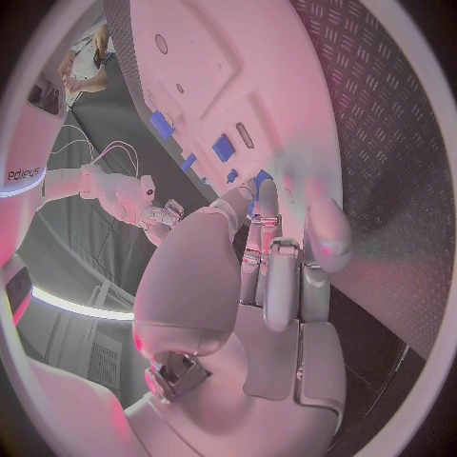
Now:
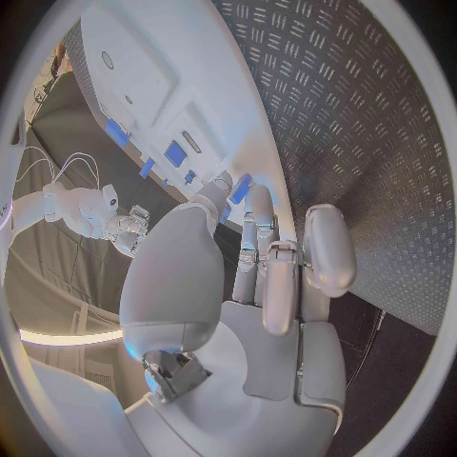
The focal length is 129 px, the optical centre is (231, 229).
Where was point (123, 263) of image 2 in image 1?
[151, 251]
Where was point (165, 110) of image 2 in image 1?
[218, 101]
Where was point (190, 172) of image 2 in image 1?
[233, 171]
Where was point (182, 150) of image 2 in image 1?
[231, 145]
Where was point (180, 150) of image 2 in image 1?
[229, 145]
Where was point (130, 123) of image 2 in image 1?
[177, 115]
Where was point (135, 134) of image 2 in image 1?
[179, 128]
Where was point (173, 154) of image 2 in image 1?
[222, 148]
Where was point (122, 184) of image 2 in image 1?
[159, 179]
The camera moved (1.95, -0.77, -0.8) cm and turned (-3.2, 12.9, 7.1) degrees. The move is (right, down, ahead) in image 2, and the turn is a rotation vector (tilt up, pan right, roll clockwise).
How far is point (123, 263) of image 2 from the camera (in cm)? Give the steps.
Same point in image 1: (151, 251)
Lens distortion: too large to triangulate
Depth by eye: about 85.2 cm
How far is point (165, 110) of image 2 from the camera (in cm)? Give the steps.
Same point in image 1: (218, 101)
Lens distortion: too large to triangulate
Depth by eye: about 9.9 cm
